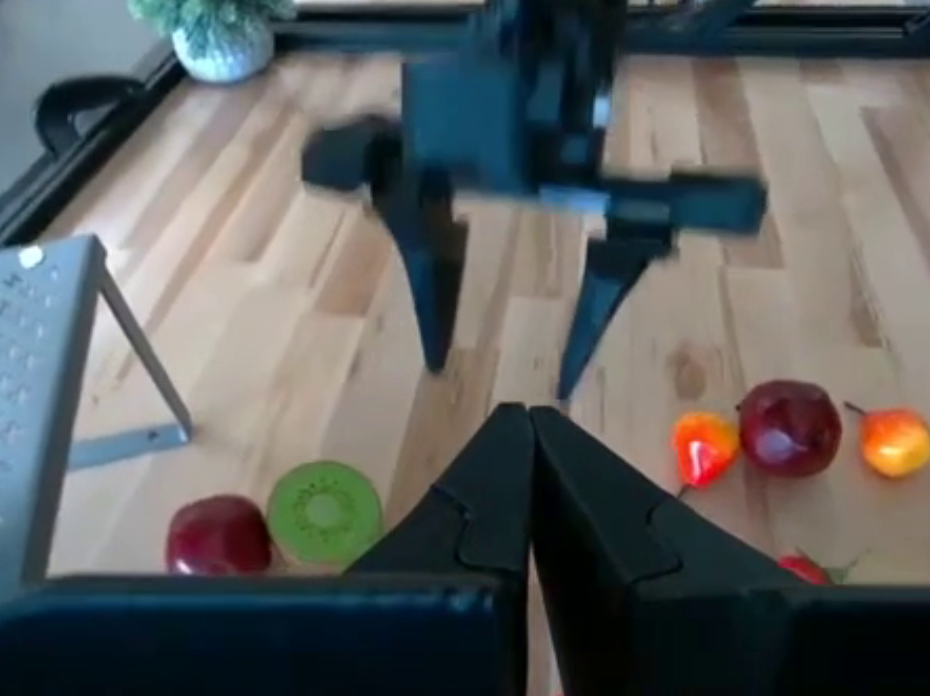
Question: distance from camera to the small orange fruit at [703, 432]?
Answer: 13.1 in.

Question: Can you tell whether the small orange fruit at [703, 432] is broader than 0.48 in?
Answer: Yep.

